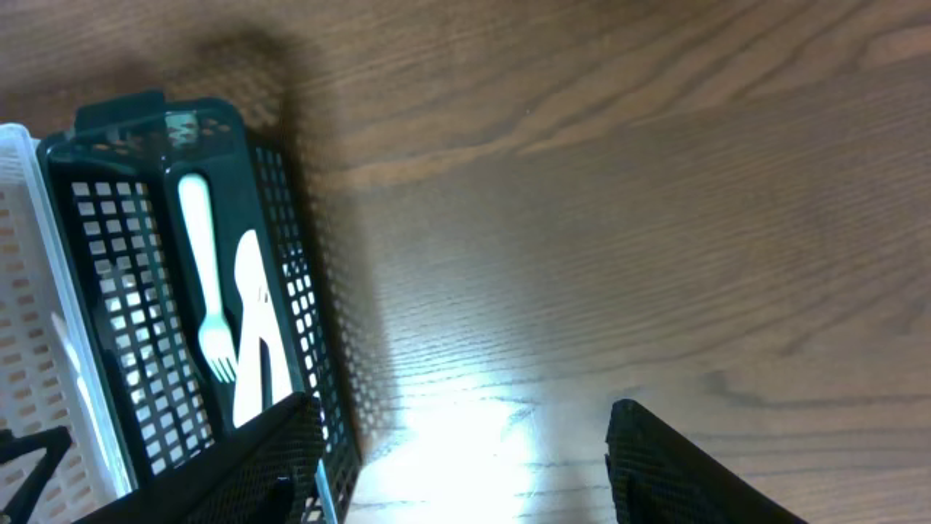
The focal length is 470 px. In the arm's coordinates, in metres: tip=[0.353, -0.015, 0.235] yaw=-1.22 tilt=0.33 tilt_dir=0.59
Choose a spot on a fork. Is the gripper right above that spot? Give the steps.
Fork: pixel (214, 336)
Going straight down, the gripper lands at: (490, 273)
Error right in the image ≈ -0.203 m
Error up in the image ≈ -0.049 m
Image right, in the arm's axes = (cos(yaw), sin(yaw)) = (cos(-1.22), sin(-1.22)) = (0.344, -0.939)
Image up, in the arm's axes = (-sin(yaw), cos(yaw)) = (0.939, 0.344)
Move = error right × image right + error up × image up = -0.203 × (0.344, -0.939) + (-0.049) × (0.939, 0.344) = (-0.116, 0.174) m
Goal = tip + move = (0.353, -0.015) + (-0.116, 0.174) = (0.237, 0.159) m
Length of the move = √((-0.116)² + 0.174²) = 0.209 m
Lined up (within 0.02 m)? 0.209 ≥ 0.02, so no
